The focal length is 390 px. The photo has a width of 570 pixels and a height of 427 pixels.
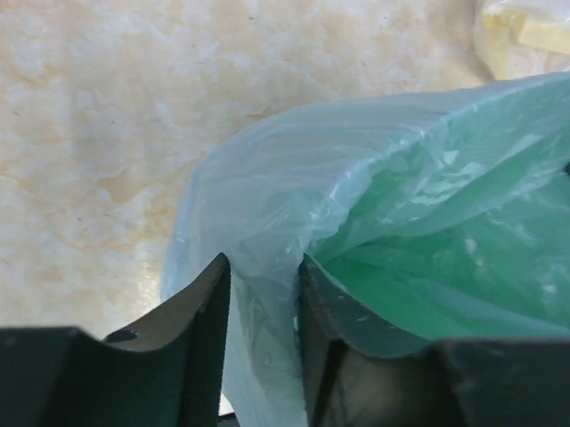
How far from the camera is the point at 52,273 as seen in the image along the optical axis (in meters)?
0.32

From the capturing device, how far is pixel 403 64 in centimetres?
43.5

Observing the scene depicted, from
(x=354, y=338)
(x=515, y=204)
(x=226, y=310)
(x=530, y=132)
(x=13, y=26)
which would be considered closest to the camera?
(x=354, y=338)

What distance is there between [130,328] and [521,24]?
0.52 metres

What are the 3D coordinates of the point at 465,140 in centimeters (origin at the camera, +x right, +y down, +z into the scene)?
(8.2, -3.3, 18.1)

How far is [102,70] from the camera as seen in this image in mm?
322

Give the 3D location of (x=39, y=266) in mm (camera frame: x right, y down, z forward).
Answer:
(-212, 46, 318)

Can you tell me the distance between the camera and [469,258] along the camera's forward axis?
9.71 inches

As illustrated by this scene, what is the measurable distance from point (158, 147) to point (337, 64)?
205 millimetres

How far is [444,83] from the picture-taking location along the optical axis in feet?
1.51

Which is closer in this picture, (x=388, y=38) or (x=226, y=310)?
(x=226, y=310)

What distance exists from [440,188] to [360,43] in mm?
262

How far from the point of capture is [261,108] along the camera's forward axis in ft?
1.24

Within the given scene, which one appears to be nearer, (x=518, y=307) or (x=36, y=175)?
(x=518, y=307)

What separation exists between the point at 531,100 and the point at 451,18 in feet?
1.12

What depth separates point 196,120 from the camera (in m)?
0.36

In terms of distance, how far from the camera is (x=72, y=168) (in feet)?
1.05
